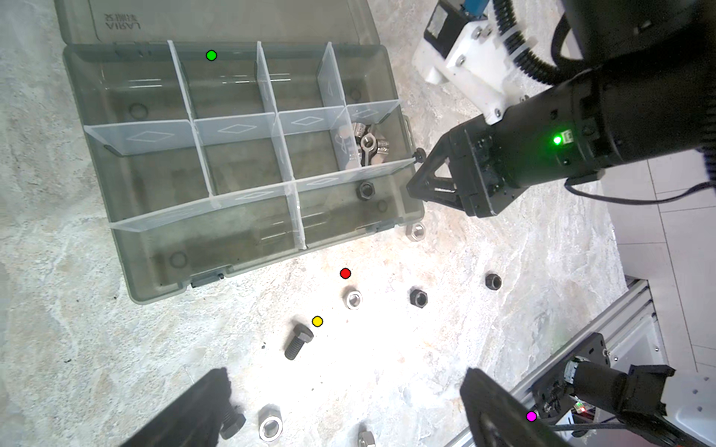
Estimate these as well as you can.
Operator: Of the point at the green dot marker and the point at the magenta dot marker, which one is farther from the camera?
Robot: The point at the green dot marker
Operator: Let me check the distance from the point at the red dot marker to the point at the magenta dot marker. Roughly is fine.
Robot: ~0.25 meters
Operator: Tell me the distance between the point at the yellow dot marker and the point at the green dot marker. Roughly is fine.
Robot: ~0.28 meters
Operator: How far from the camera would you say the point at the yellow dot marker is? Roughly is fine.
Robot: ~0.30 meters
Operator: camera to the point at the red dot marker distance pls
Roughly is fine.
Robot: ~0.31 meters
